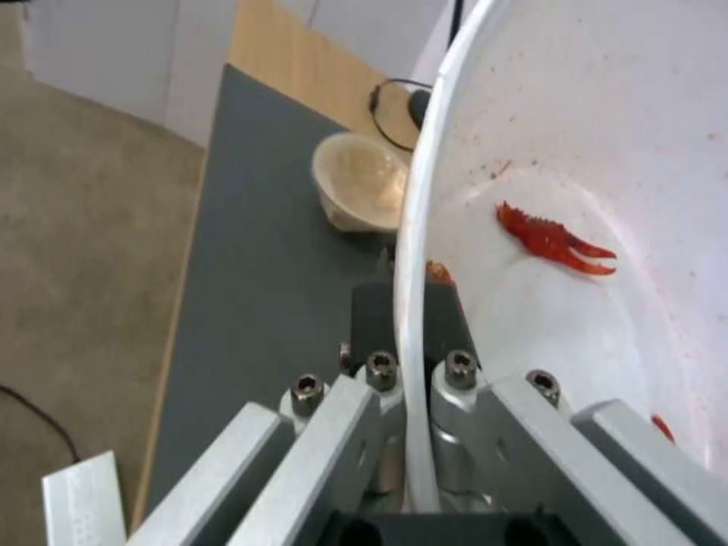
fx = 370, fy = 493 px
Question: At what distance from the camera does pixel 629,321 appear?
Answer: Approximately 20.5 centimeters

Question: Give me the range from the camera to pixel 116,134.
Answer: Approximately 137.2 centimeters

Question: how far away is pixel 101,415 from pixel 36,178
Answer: Approximately 64.0 centimeters

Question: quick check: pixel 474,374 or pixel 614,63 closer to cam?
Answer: Pixel 474,374

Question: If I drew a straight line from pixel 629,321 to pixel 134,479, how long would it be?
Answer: Approximately 111.3 centimeters

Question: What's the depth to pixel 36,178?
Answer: Approximately 115.4 centimeters

